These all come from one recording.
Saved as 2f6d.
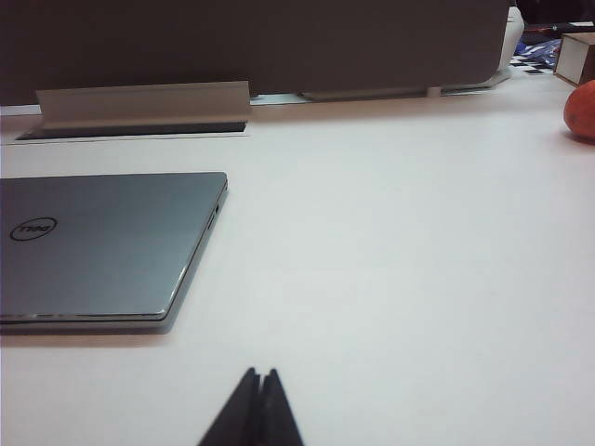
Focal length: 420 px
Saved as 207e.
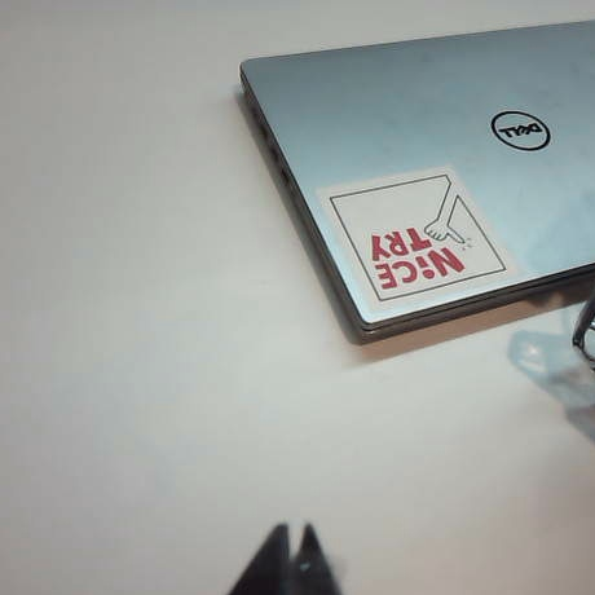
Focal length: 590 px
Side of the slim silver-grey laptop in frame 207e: right.
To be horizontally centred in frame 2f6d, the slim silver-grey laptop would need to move right.
